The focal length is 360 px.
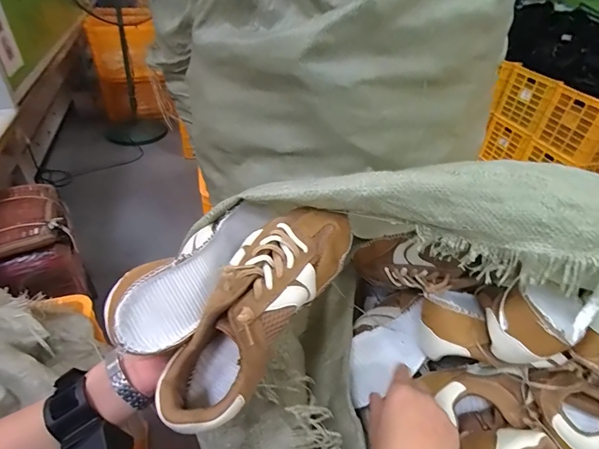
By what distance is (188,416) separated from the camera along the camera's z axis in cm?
24.6

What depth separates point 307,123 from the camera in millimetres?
510

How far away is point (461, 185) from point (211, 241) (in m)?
0.226

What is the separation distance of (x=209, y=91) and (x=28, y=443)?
18.79 inches

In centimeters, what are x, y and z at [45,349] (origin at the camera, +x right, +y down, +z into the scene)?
(-42.3, 20.8, 60.2)

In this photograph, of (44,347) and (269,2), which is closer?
(269,2)

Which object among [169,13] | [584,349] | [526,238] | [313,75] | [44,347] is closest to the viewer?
[526,238]

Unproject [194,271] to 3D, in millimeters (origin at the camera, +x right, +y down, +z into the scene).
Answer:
(-91, 40, 311)

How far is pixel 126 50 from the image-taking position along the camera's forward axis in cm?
237.6

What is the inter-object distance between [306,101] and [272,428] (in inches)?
15.53

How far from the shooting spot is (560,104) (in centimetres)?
234.0

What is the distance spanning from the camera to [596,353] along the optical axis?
0.346 metres

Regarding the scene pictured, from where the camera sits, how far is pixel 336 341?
43.4 cm

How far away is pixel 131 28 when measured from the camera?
2.197 m

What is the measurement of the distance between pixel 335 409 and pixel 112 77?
2776 mm

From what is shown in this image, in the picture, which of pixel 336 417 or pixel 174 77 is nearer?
pixel 336 417

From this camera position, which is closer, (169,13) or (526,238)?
(526,238)

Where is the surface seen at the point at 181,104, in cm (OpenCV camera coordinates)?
(-39.3, -39.6, 119.9)

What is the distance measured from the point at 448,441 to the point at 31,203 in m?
1.328

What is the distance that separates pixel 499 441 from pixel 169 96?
1218 mm

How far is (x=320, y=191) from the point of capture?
0.329m

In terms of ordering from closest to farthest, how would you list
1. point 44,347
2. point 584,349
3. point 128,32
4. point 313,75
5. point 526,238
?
point 526,238 → point 584,349 → point 313,75 → point 44,347 → point 128,32

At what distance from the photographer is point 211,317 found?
275mm
